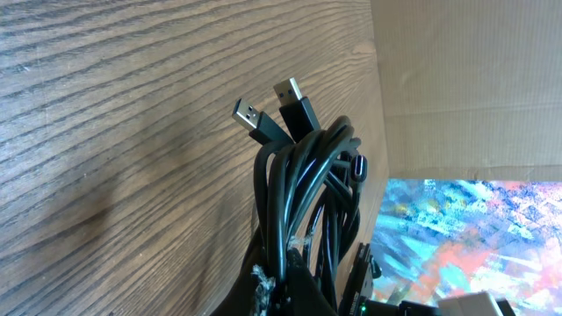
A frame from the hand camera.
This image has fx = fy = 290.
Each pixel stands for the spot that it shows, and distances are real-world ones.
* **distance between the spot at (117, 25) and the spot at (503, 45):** 81.3 centimeters.
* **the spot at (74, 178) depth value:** 13.6 centimeters.
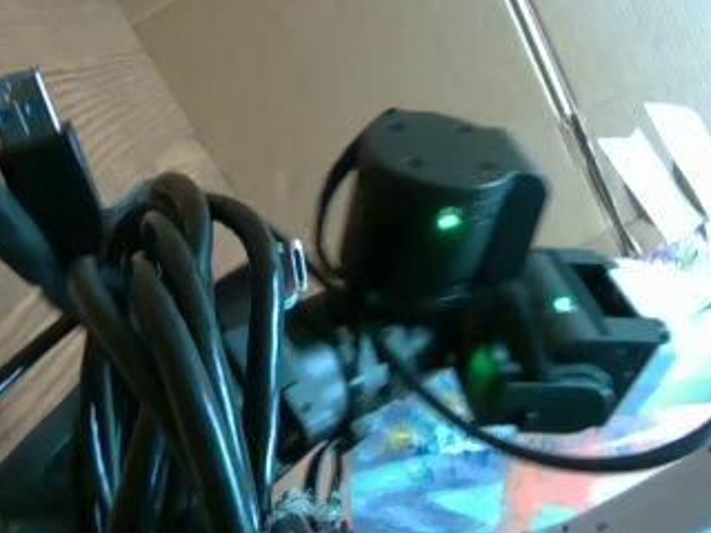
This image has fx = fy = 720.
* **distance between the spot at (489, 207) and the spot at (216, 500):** 21.9 centimeters.
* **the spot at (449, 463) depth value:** 116.0 centimeters.
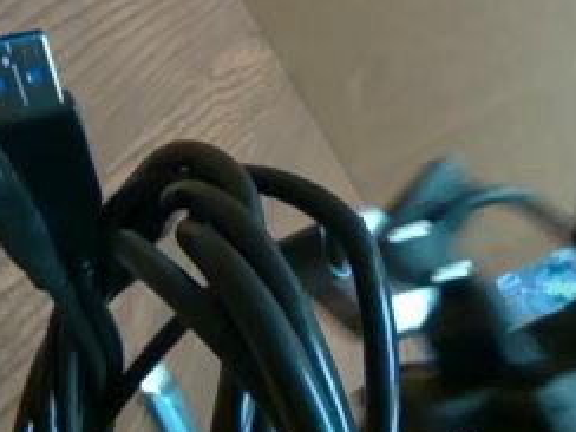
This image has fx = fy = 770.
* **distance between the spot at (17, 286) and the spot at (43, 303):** 1.5 centimeters.
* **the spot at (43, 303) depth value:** 35.1 centimeters.
